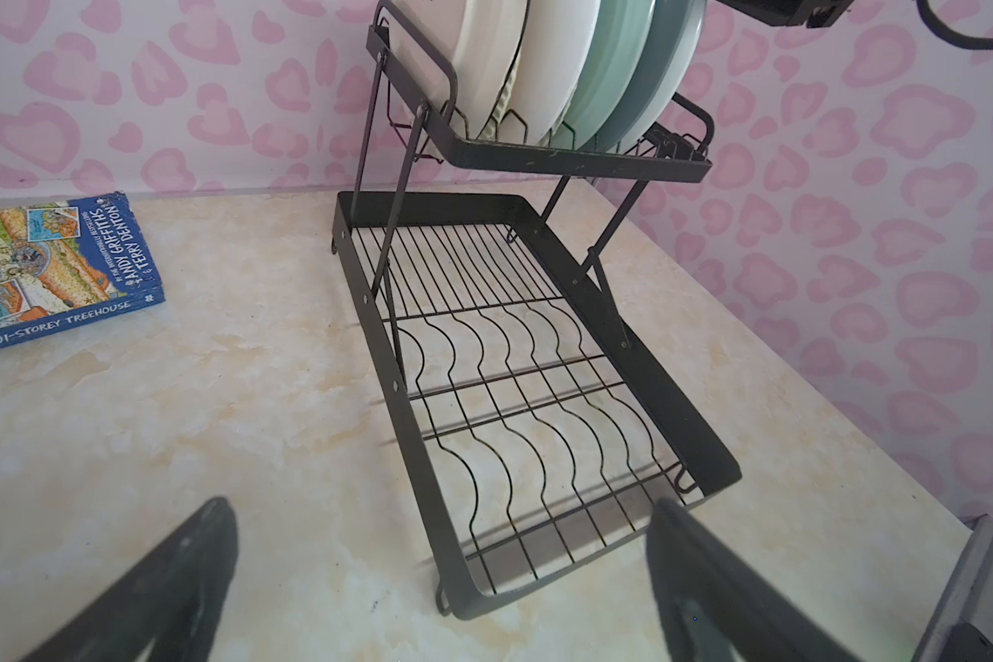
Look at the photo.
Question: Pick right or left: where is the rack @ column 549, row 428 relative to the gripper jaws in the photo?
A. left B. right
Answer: B

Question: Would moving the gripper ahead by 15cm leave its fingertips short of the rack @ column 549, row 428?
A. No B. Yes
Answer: B

